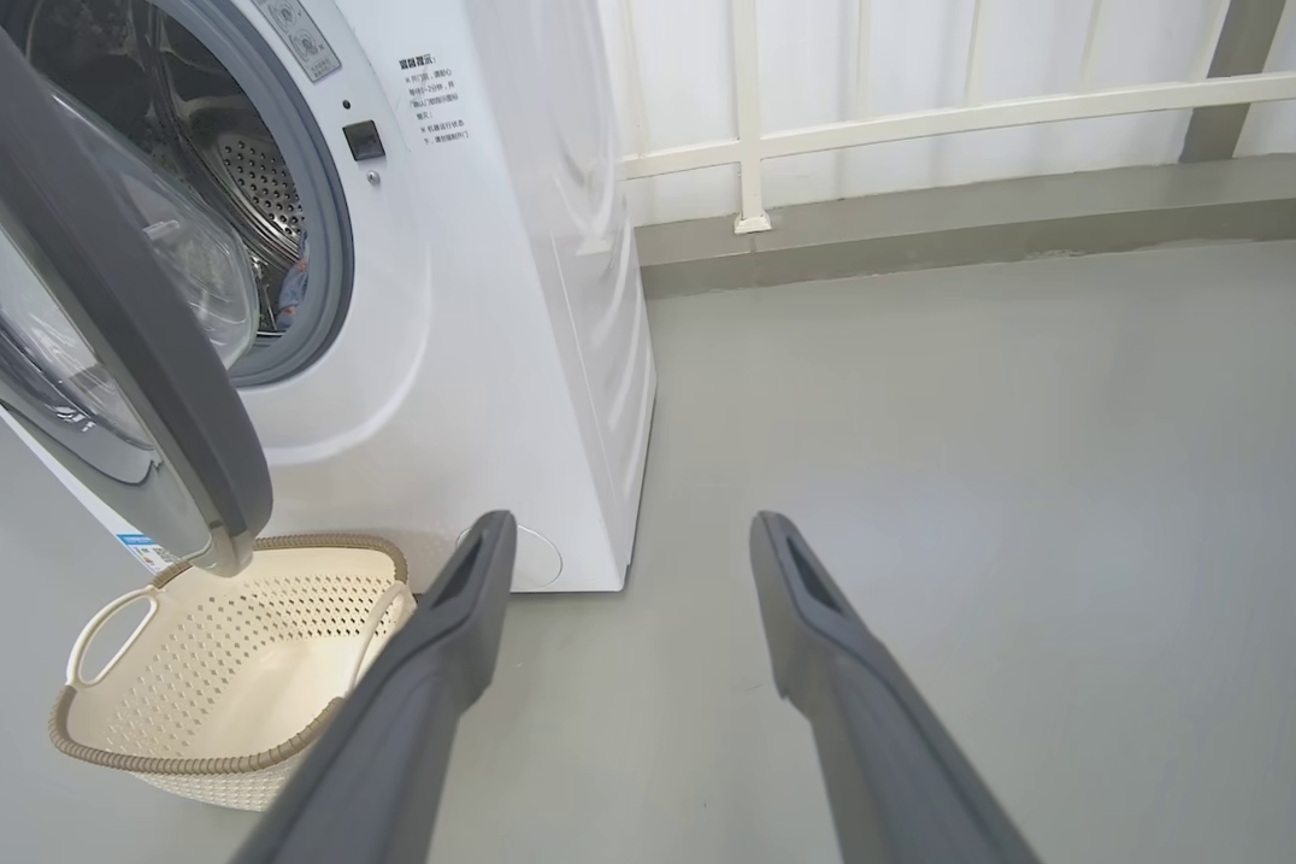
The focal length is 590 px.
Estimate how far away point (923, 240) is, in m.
1.089
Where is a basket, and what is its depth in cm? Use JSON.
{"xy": [210, 703], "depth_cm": 59.9}
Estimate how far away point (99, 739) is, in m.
0.486
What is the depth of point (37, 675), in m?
0.691
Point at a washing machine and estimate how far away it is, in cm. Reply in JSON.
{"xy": [349, 311], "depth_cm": 46.2}
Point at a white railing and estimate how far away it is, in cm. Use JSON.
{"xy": [740, 152], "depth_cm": 111.5}
